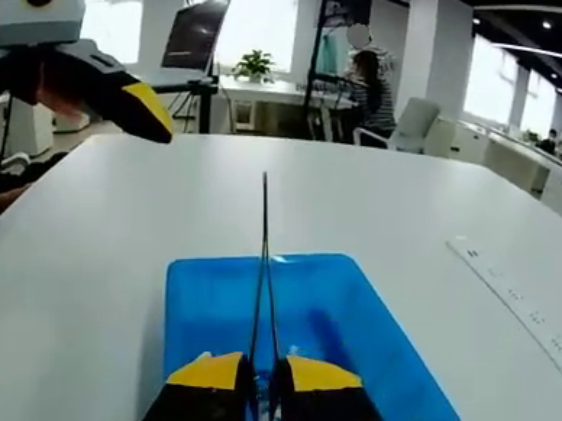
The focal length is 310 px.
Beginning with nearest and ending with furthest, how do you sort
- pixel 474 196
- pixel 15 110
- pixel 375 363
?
pixel 375 363, pixel 474 196, pixel 15 110

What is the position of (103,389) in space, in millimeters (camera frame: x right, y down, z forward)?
(-102, 104, 133)

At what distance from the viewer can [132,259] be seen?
247 mm

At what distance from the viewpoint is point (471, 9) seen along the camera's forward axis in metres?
3.078

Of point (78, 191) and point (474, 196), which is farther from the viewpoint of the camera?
point (474, 196)

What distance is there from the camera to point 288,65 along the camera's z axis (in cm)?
406.5

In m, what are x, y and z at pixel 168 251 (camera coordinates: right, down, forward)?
(-0.104, 0.037, 0.268)

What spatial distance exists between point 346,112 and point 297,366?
241.5 cm

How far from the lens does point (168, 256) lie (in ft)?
0.852

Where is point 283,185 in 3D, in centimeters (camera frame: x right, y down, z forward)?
(0.3, -3.6, 44.5)

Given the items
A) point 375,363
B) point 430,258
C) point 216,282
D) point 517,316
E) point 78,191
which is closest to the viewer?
point 375,363

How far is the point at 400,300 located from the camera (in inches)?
9.79

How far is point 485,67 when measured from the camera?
387.1 cm

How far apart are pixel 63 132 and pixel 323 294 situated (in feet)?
14.343

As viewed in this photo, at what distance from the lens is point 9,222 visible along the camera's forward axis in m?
0.255

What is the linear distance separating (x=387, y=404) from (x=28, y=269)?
0.979ft

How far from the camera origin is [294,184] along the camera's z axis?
0.455 m

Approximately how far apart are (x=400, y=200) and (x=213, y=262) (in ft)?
1.207

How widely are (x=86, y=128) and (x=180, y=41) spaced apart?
3.629 metres

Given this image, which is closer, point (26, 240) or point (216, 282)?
point (216, 282)

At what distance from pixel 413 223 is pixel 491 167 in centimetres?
283.2

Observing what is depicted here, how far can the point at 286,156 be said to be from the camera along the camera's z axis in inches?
22.91

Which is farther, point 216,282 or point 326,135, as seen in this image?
point 326,135
